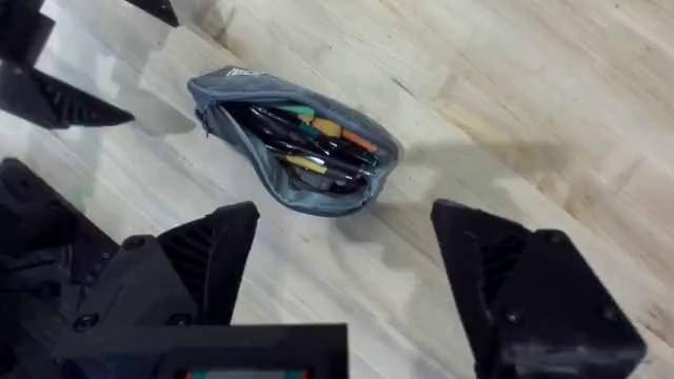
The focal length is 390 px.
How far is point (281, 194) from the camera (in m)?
0.375
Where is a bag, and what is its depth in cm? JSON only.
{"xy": [295, 143], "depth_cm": 42.4}
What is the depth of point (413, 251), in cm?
44.4
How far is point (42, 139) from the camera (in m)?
0.509
